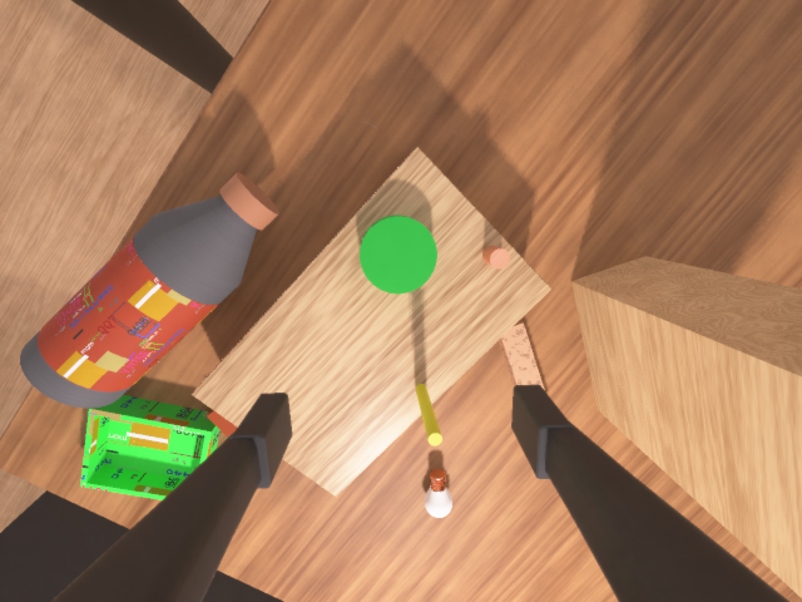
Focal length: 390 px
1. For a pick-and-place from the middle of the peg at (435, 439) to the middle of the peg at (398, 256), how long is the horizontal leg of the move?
approximately 3.3 in
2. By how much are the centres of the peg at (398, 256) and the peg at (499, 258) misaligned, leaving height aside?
approximately 2.1 in
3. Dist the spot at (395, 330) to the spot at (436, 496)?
approximately 5.9 in
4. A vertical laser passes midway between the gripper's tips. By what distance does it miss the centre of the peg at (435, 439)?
approximately 1.7 in
